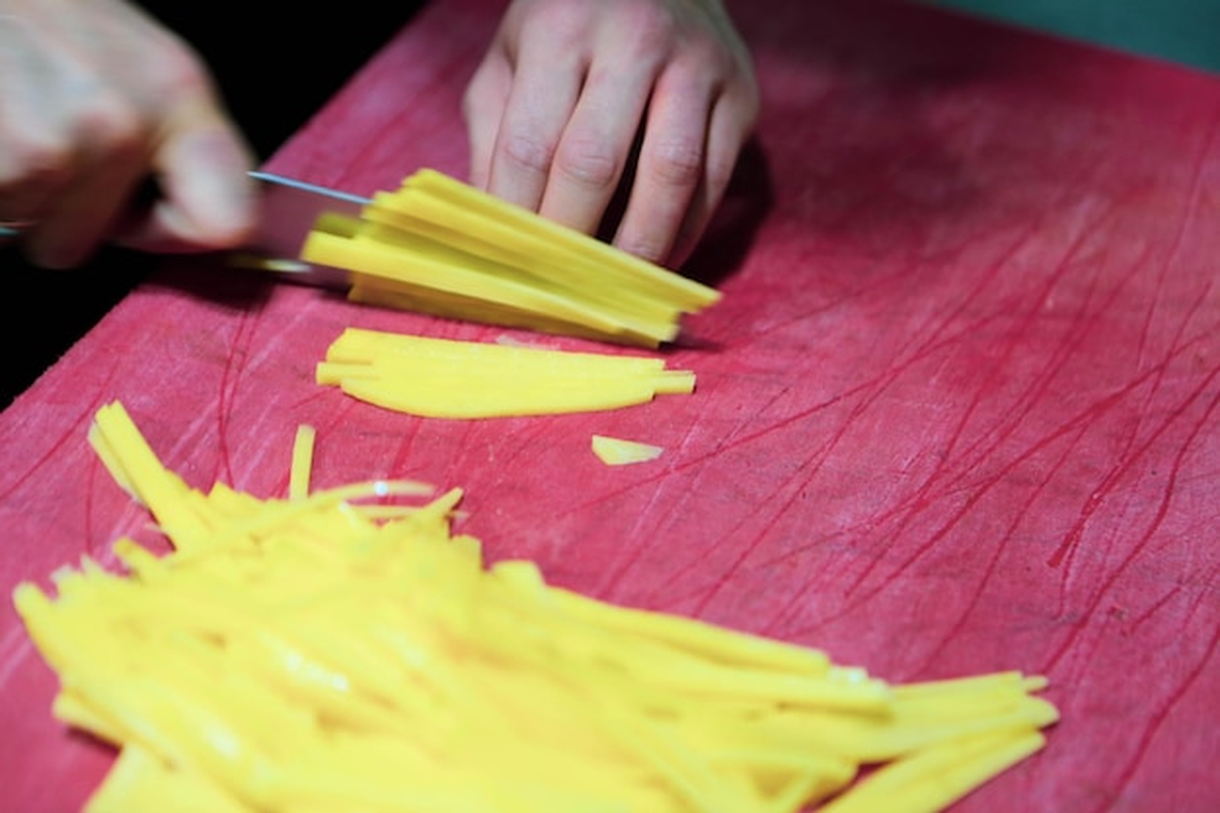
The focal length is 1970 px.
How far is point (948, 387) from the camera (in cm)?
56.7
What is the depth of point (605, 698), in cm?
46.6
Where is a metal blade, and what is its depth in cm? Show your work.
Position in the image: (295, 229)
Opposite edges: (273, 273), (316, 186)
Size in pixels = √((316 - 273)² + (273 - 186)²) = 97 px
Physical size ≈ 2.8 cm
Depth = focal length · physical size / size in pixels = 1970 · 2.8 / 97 = 56.9 cm
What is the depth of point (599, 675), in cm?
47.1
